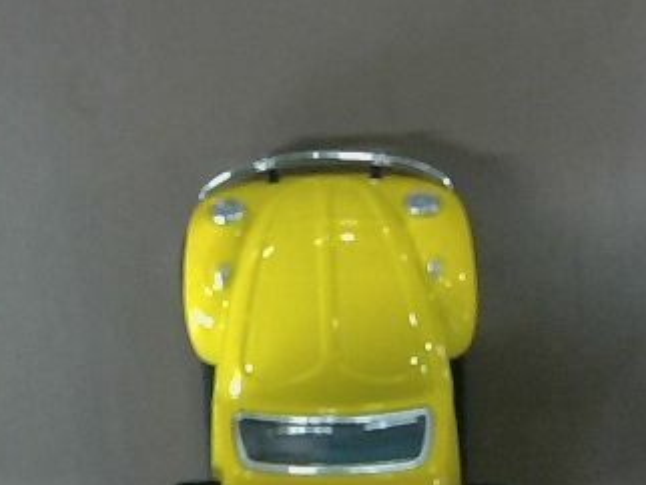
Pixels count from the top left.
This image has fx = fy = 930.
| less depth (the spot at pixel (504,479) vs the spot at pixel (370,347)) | The spot at pixel (370,347). |
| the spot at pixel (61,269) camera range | 17.3 centimetres. |
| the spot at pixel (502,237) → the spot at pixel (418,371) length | 3.8 centimetres. |
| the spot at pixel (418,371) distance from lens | 14.7 centimetres. |
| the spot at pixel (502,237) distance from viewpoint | 17.3 centimetres. |
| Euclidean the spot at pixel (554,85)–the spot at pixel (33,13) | 9.4 centimetres. |
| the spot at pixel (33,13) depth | 16.4 centimetres. |
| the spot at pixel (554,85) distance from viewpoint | 16.5 centimetres. |
